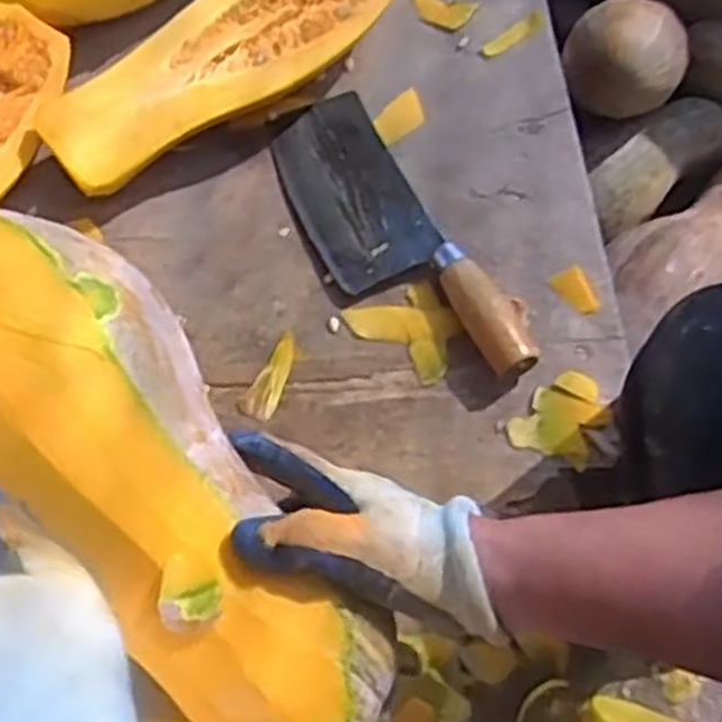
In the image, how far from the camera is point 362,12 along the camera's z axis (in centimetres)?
66.9

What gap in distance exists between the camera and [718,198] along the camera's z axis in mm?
894

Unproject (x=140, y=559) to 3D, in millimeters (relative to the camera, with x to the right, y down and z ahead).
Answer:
(-106, 94, 436)

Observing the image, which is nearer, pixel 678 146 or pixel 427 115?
pixel 427 115

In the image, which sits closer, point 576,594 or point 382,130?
point 576,594

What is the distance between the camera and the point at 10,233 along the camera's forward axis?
0.50 metres

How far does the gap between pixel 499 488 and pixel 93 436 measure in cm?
25.9

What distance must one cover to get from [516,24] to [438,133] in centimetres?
12.2

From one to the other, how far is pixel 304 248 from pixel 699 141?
0.51 meters

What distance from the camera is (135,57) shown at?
0.66 m

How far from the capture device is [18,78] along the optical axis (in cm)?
67.3

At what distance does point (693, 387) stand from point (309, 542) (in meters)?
0.20

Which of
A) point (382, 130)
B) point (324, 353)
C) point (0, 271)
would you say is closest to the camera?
point (0, 271)

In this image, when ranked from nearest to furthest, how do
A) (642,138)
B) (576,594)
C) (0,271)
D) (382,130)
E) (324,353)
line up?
(576,594)
(0,271)
(324,353)
(382,130)
(642,138)

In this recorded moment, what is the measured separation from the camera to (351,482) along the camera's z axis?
1.557ft

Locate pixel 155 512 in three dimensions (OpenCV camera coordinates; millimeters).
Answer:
(-100, 72, 440)

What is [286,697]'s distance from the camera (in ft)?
1.39

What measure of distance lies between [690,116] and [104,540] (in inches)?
30.51

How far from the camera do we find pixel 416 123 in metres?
0.68

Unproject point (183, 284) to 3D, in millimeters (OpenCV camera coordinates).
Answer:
(-129, -56, 639)

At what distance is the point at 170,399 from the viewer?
464 mm

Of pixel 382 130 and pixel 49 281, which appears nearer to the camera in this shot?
pixel 49 281

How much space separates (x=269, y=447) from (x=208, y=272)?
192 mm
